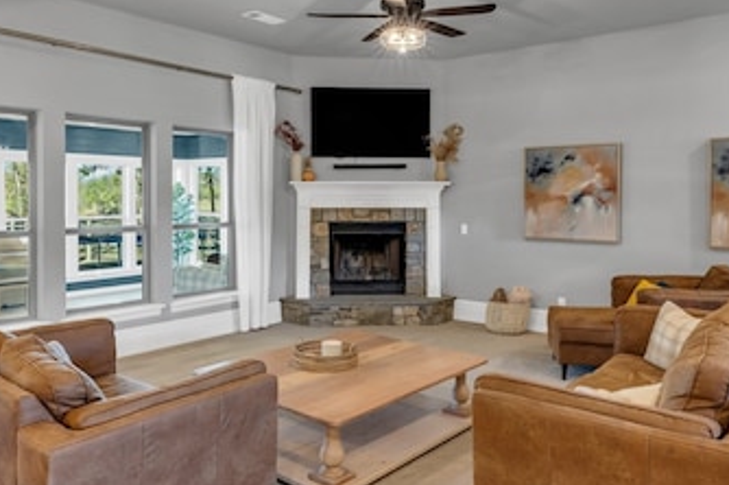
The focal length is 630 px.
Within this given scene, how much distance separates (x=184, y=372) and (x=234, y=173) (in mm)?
2351

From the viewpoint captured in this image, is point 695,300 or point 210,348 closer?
point 695,300

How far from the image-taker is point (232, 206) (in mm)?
6841

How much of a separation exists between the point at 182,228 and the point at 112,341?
295cm

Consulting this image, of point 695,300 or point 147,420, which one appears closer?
point 147,420

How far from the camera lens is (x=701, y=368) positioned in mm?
2178

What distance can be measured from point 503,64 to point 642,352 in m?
3.96

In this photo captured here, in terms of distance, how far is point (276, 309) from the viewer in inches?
279

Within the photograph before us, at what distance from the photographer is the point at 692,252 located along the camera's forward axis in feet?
19.3

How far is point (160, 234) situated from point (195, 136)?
4.33 ft

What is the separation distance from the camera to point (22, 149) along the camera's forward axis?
518cm

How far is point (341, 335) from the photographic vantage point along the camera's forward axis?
15.5ft

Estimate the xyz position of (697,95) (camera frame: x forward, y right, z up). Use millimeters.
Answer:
(5814, 3067, 1365)

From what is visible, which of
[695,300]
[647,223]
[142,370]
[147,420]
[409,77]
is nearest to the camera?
[147,420]

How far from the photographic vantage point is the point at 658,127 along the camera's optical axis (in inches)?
238

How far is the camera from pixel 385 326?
693 cm

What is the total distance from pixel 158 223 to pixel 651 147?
15.8 feet

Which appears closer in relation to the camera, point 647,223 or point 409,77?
point 647,223

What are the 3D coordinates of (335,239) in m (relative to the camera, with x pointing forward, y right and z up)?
(7.46, -0.36, 0.04)

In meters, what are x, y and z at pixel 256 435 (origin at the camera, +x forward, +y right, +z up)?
(2.53, -0.44, -0.78)

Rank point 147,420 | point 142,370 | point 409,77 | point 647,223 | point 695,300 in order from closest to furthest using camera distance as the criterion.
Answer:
point 147,420 < point 695,300 < point 142,370 < point 647,223 < point 409,77

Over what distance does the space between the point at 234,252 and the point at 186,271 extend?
0.55 m

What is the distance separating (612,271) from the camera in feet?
20.9
